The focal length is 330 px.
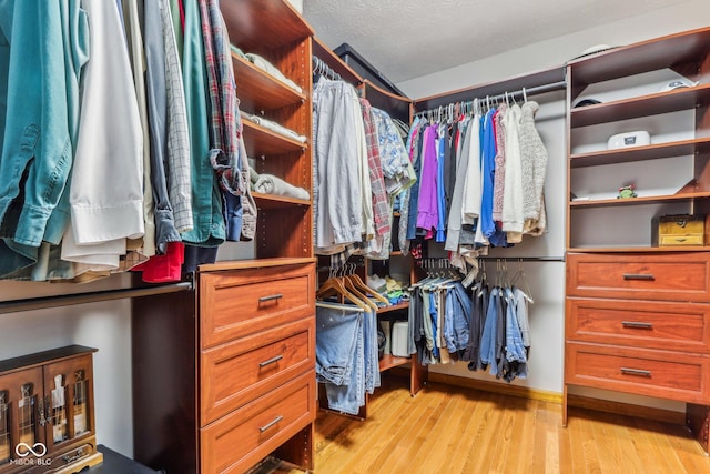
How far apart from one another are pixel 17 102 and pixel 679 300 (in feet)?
8.09

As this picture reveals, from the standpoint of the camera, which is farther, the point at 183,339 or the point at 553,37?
the point at 553,37

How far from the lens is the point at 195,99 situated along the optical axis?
84cm

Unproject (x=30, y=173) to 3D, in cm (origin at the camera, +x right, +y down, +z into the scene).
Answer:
(-56, -11, 56)

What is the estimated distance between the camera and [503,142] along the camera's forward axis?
71.8 inches

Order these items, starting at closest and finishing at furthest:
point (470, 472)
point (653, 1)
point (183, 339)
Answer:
point (183, 339) → point (470, 472) → point (653, 1)

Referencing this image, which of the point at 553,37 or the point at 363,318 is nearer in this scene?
the point at 363,318

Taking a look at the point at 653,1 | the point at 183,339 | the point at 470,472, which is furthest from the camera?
the point at 653,1

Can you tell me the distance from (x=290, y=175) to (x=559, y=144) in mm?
1772

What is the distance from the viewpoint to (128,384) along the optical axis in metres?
1.15

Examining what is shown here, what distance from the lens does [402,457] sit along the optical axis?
5.08 ft

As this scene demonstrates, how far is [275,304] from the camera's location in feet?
4.00

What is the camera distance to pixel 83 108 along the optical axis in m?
0.62

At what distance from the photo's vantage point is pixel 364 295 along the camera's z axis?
1802 mm

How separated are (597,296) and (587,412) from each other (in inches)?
31.4

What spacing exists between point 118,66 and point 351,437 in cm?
181

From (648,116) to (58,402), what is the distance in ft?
9.74

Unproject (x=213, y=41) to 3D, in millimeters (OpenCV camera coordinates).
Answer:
(-385, -531, 892)

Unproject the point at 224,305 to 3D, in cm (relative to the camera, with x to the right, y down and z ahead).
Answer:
(-41, 21, 102)

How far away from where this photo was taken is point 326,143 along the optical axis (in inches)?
59.8

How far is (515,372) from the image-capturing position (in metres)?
1.90

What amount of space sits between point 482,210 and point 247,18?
1437mm

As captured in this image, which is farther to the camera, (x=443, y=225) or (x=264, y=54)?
(x=443, y=225)
